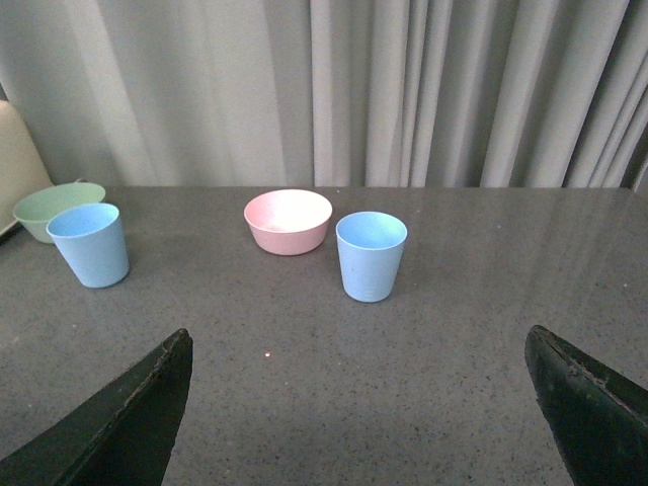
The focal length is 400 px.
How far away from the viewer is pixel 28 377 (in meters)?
0.38

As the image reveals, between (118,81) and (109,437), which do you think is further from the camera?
(118,81)

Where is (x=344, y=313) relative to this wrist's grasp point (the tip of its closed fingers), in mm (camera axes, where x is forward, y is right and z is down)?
(347, 15, 50)

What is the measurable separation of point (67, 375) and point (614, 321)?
0.56 m

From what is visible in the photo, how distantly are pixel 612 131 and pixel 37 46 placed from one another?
0.91m

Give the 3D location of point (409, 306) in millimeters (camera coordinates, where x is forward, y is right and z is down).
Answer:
(456, 97, 66)

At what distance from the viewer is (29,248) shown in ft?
1.85

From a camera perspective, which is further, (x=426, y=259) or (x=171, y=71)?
(x=171, y=71)

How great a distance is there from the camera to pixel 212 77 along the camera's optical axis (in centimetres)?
63.2

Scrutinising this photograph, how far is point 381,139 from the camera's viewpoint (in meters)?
0.66

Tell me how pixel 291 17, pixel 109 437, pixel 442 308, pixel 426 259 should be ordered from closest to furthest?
pixel 109 437 → pixel 442 308 → pixel 426 259 → pixel 291 17

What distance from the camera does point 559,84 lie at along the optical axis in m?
0.62

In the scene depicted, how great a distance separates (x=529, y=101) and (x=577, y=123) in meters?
0.09

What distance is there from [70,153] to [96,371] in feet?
1.66

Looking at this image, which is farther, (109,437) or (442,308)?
(442,308)

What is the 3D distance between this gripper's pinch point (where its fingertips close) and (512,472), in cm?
28.2

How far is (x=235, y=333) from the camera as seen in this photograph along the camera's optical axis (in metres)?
0.42

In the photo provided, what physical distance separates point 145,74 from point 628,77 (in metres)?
0.73

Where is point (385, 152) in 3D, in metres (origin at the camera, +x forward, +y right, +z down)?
(0.669, 0.101, -0.158)

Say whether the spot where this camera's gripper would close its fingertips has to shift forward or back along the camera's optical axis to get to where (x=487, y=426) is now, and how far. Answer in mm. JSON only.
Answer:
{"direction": "forward", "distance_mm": 231}

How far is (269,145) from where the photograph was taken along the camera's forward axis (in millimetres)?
685

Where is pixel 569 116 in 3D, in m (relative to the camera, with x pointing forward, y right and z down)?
(0.629, 0.386, -0.206)

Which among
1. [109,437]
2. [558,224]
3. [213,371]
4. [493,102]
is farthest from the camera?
[493,102]

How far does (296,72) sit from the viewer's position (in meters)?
0.62

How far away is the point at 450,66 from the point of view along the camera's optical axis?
60.9 centimetres

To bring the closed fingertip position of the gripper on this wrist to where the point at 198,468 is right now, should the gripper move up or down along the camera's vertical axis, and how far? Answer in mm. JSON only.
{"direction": "down", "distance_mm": 146}

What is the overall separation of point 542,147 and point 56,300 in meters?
0.76
